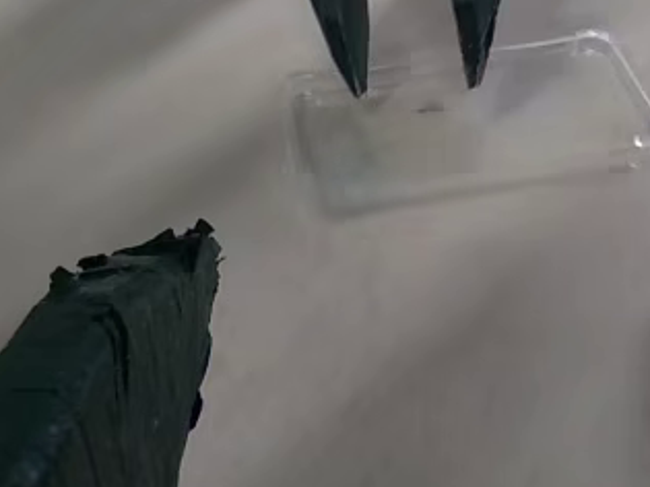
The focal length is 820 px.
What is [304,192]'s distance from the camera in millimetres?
264

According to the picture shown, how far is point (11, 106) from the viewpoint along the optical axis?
0.300 metres

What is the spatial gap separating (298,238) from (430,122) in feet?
0.205

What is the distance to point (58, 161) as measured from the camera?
282 millimetres

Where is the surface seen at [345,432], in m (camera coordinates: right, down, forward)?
(0.006, 0.049, 0.216)

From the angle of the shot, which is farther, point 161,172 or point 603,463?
point 161,172

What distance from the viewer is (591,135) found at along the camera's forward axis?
26.3 centimetres

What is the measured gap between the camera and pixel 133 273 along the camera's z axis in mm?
87

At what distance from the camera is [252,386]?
226mm

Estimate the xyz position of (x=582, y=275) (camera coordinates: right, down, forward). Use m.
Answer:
(0.076, 0.009, 0.234)

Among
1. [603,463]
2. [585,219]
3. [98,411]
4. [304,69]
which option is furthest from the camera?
[304,69]

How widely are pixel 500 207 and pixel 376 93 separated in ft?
0.213

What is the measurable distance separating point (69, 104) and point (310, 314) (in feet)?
0.418

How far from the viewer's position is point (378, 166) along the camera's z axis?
0.874ft

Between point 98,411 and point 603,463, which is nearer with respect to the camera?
point 98,411

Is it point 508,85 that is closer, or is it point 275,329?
point 275,329

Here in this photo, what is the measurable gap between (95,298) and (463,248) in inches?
6.98

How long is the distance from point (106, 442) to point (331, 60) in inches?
9.53

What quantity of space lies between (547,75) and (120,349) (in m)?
0.237

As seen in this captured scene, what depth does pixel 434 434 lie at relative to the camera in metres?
0.212

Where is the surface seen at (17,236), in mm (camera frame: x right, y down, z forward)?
(-96, -3, 265)

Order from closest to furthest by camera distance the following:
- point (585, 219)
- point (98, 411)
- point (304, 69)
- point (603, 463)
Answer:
1. point (98, 411)
2. point (603, 463)
3. point (585, 219)
4. point (304, 69)

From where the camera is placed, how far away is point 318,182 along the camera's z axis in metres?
0.265
